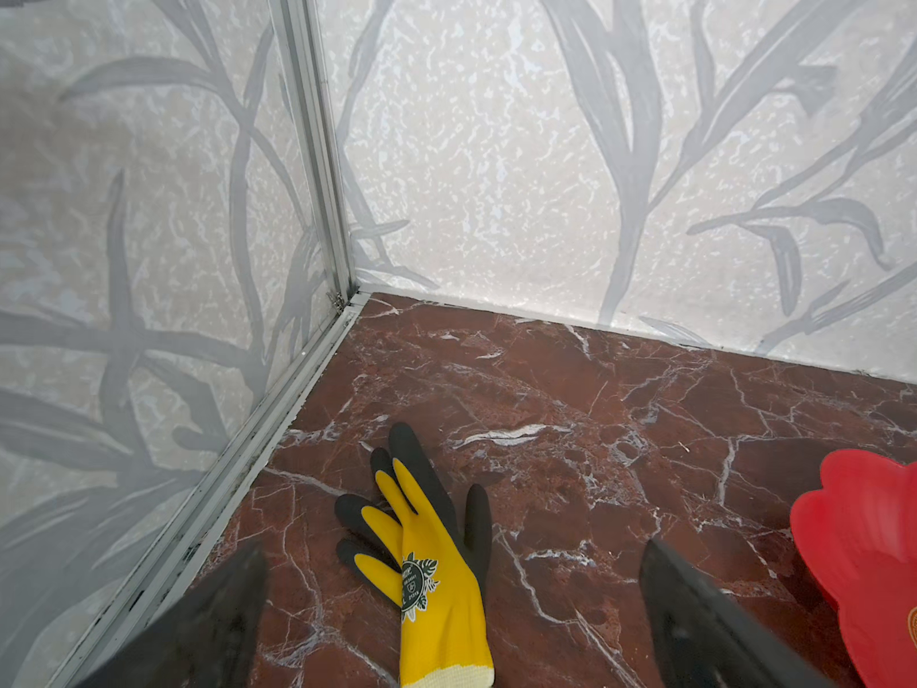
- alignment offset from the gripper axis to the yellow glove located at (436, 589): Left by 0.9 cm, down by 16.3 cm.
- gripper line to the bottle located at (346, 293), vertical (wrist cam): Not in this picture.
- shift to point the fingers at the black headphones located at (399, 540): No black headphones in view.
